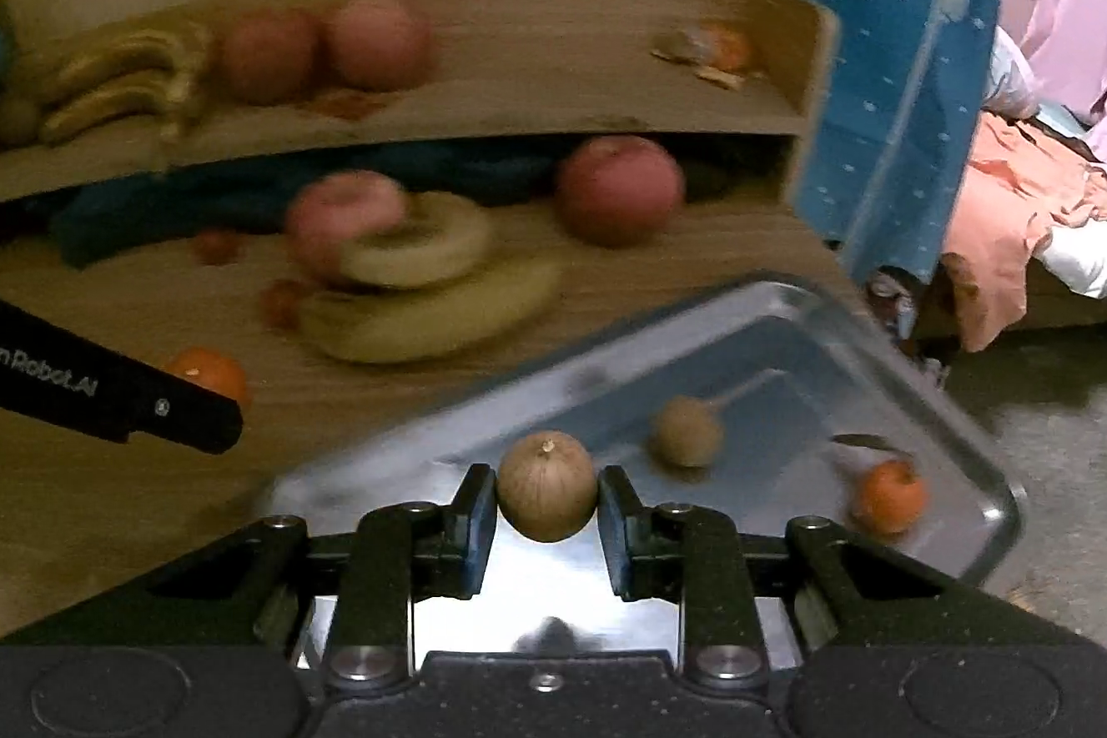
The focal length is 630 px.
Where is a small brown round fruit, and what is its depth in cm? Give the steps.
Location: (546, 486)
Edge pixels: (547, 430), (547, 543)
Span in the image = 543 - 430 = 113 px
Real span ~ 2.6 cm
Depth = focal length * real span / span in the image = 630 * 2.6 / 113 = 14.5 cm
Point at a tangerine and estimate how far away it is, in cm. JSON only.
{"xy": [888, 497], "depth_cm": 21.3}
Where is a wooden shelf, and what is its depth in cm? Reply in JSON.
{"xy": [457, 117], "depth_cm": 33.6}
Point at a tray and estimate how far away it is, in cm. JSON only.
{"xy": [707, 343], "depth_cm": 30.1}
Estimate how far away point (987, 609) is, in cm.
5.6
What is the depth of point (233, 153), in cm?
32.6
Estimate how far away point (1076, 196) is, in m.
1.101
